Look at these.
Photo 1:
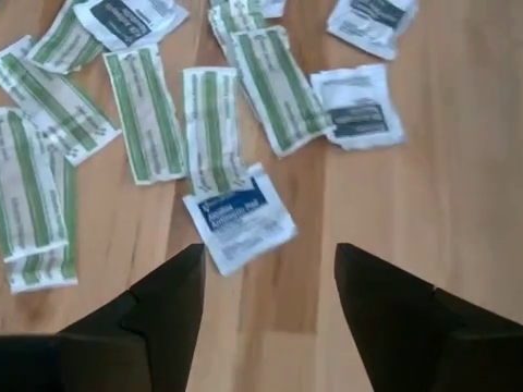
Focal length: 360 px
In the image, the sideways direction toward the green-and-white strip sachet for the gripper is left.
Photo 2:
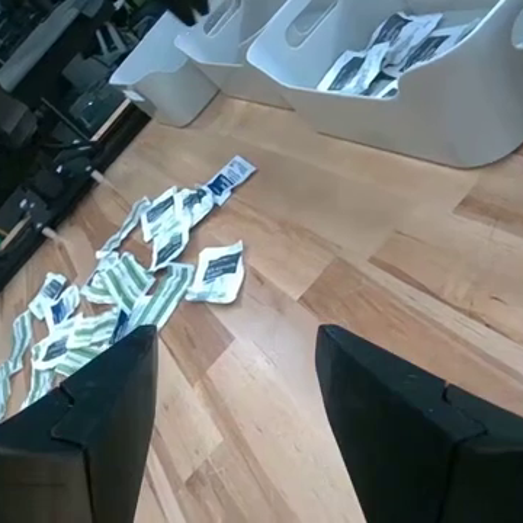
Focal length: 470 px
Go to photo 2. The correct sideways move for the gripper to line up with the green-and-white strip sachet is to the left.
